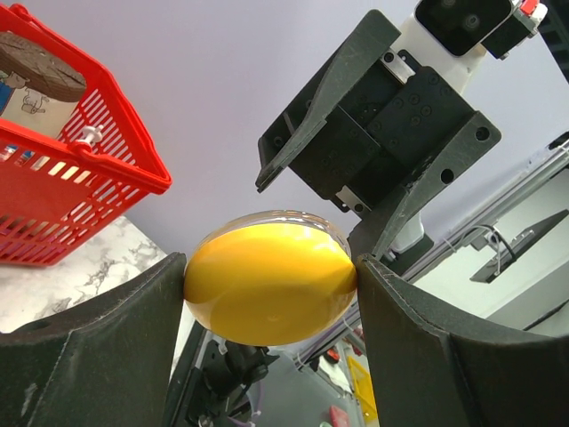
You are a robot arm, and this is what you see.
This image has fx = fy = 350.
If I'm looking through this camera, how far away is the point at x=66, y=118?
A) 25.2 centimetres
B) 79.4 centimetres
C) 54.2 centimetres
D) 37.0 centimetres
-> C
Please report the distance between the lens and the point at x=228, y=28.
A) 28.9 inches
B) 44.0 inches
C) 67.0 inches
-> A
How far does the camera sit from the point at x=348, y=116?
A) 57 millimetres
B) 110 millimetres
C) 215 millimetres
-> C
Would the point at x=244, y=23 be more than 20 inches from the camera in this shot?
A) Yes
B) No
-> A
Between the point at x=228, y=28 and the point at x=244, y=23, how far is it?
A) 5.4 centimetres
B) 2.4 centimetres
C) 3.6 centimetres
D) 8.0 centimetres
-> C
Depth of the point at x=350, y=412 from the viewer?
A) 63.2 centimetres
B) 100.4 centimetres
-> B
